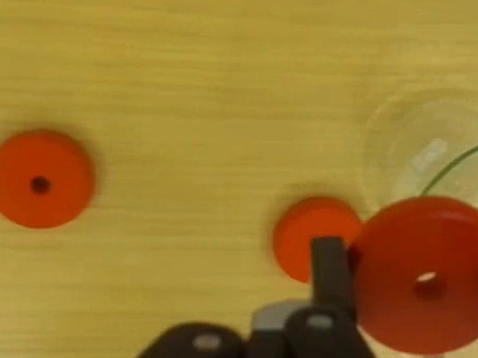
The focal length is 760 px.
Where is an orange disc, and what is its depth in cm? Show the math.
Location: (40, 167)
Edge pixels: (40, 131), (40, 227)
Span in pixels = 227 − 131 = 96 px
Physical span ≈ 3.6 cm
Depth = focal length × physical span ÷ span in pixels = 760 × 3.6 ÷ 96 = 28.5 cm
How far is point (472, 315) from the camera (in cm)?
16.6
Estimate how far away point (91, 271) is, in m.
0.30
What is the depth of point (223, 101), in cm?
28.0
